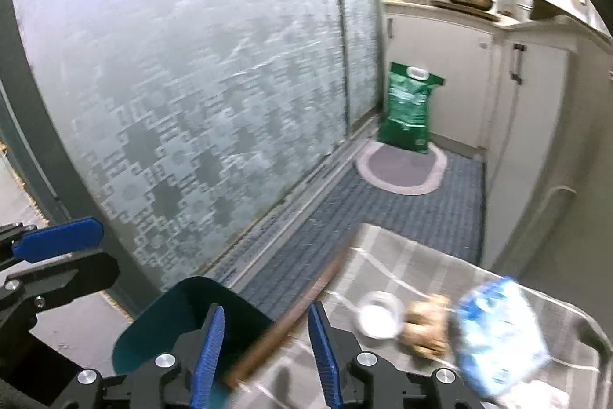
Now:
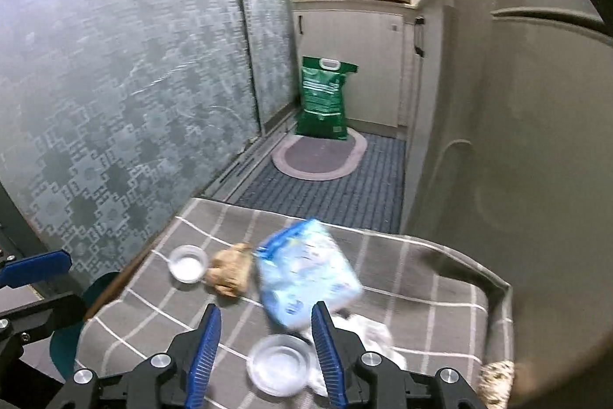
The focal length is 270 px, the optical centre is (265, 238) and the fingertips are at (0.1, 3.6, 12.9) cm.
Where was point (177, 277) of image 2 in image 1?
[367, 333]
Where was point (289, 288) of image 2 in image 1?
[489, 352]
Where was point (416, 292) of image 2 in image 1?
[565, 356]
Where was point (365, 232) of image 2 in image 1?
[539, 295]
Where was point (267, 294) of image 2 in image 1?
[466, 357]
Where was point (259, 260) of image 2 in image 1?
[459, 318]
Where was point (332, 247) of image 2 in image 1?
[530, 313]
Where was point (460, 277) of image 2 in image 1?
[590, 343]
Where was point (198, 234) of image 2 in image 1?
[382, 276]
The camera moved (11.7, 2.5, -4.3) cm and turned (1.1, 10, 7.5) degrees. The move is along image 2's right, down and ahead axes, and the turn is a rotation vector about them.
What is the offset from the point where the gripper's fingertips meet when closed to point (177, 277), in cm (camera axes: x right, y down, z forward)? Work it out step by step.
Match in image 1: (367, 333)
Lens distortion: too large to triangulate
Depth ≈ 21.2 cm
Right of the camera ≈ -7.3 cm
Down from the camera ≈ 3.2 cm
From the fingertips = (right, down, depth) − fingertips = (-7.3, 3.2, 21.2) − (0.1, 3.6, 12.9) = (-7.4, -0.4, 8.3) cm
Would the fingertips close on that exact spot? no
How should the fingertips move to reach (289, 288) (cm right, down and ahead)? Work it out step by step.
Match in image 1: (489, 352)
Lens distortion: too large to triangulate
Depth ≈ 18.3 cm
Right of the camera = (x − centre x) × depth ÷ focal length = (289 − 265) × 18.3 ÷ 270 = 1.6 cm
Down from the camera = (y − centre y) × depth ÷ focal length = (288 − 238) × 18.3 ÷ 270 = 3.4 cm
From the fingertips = (right, down, depth) − fingertips = (1.6, 3.4, 18.3) − (0.1, 3.6, 12.9) = (1.5, -0.2, 5.4) cm
Would the fingertips close on that exact spot? no
